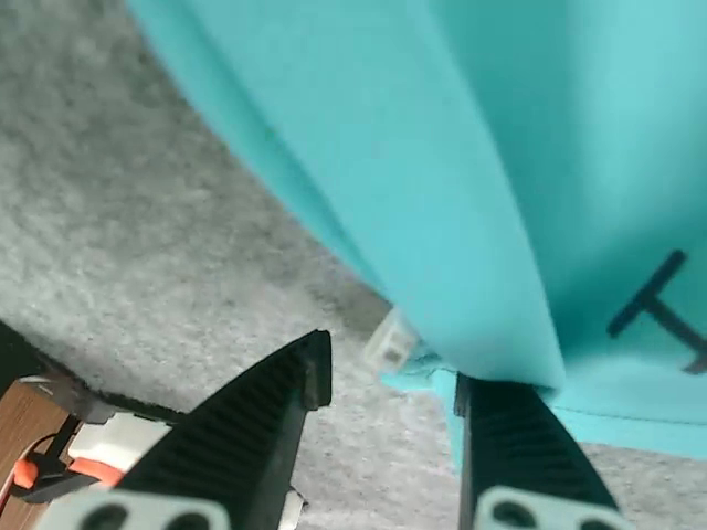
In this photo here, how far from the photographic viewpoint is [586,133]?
74mm

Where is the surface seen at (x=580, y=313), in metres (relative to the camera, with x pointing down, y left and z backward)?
(0.010, -0.044, -0.103)

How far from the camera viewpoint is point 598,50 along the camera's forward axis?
2.58 inches

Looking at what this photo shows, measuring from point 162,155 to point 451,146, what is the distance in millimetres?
56

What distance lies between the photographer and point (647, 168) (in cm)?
7.6

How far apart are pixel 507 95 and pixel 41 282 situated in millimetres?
138

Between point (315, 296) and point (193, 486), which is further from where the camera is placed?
point (315, 296)

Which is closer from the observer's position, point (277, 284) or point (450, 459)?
point (277, 284)

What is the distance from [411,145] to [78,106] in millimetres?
62

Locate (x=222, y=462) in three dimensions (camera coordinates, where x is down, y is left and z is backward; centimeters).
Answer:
(3.4, 2.4, -8.5)

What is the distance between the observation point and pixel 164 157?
0.10 metres

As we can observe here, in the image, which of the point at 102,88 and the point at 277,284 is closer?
the point at 102,88

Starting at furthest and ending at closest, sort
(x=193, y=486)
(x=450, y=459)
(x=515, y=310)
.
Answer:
(x=450, y=459) > (x=515, y=310) > (x=193, y=486)

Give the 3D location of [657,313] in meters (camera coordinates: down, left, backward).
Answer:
(0.009, -0.057, -0.097)

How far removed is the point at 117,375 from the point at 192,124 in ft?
0.44

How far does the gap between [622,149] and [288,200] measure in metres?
0.06

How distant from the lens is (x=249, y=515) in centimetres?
7.7

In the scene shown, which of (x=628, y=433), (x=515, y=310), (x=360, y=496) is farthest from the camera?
(x=360, y=496)

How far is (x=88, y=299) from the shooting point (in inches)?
5.79

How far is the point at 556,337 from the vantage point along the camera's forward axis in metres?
0.10

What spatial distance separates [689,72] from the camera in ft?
0.21

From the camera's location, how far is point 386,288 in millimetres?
111

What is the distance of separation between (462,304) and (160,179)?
2.66 inches
